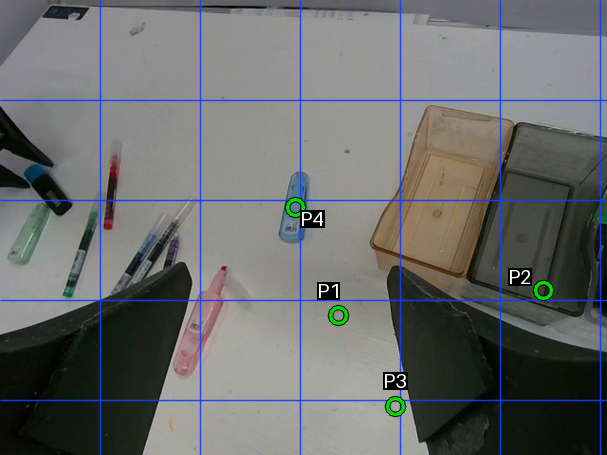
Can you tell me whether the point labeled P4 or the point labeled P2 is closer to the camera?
The point labeled P2.
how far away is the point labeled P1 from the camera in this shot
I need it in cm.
36 cm.
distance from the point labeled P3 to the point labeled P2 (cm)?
17 cm.
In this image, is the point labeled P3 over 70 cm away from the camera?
No.
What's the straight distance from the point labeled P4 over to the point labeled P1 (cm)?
13 cm.
